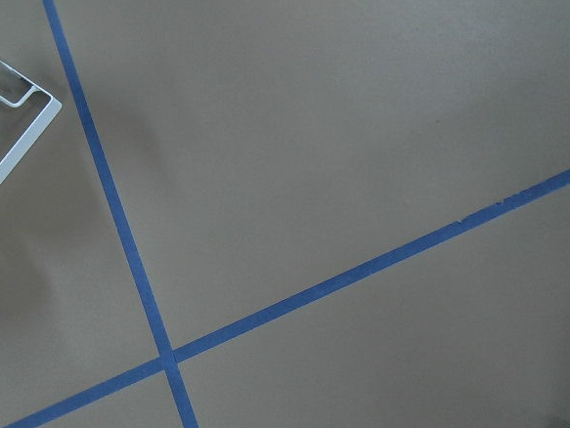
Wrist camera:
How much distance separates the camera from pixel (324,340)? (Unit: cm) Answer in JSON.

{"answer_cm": 32.0}

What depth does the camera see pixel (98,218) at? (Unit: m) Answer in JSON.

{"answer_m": 0.366}

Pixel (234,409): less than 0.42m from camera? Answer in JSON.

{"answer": true}

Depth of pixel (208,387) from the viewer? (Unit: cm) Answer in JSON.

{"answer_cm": 32.2}

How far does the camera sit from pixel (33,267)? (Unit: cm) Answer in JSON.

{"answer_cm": 36.2}

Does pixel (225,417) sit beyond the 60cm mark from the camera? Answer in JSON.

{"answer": false}

